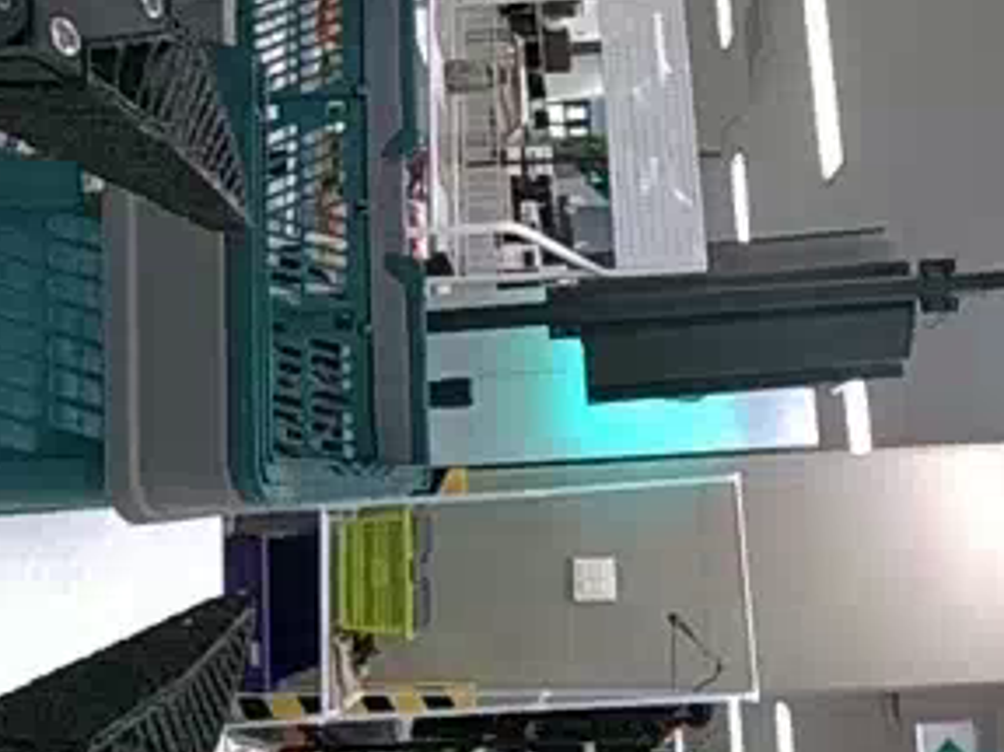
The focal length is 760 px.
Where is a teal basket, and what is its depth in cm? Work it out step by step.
Position in the image: (12, 271)
Edges: (12, 152), (12, 508)
Apparent size = 508 − 152 = 356 px
Real size ≈ 14.5 cm
Distance from the camera = focal length × real size / apparent size = 760 × 14.5 / 356 = 31.0 cm
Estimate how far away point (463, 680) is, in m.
2.249
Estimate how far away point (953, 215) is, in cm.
305.6
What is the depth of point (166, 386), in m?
0.284
